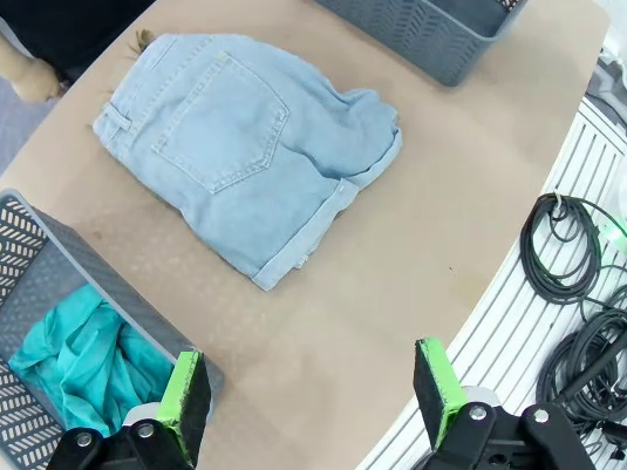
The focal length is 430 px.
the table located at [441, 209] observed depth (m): 0.49
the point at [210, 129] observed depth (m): 0.42
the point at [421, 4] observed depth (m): 0.41
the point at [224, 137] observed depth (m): 0.41
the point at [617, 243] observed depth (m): 0.63
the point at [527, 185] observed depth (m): 0.50
